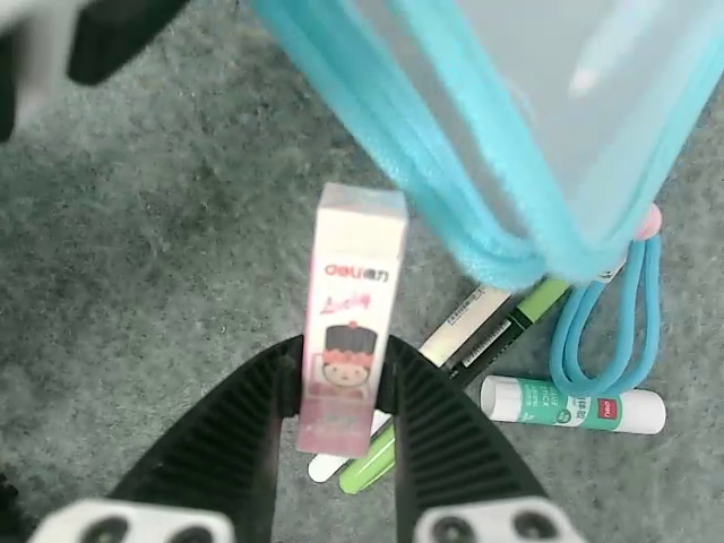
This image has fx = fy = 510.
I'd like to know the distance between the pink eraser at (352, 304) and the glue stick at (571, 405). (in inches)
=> I get 6.2 in.
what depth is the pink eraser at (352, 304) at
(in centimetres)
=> I'd estimate 11.5 cm.
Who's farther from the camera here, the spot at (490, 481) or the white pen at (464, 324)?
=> I think the white pen at (464, 324).
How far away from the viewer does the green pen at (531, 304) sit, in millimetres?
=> About 226 mm.
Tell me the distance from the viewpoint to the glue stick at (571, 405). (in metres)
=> Maybe 0.230 m.
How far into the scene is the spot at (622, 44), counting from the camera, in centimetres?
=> That's 19.9 cm.
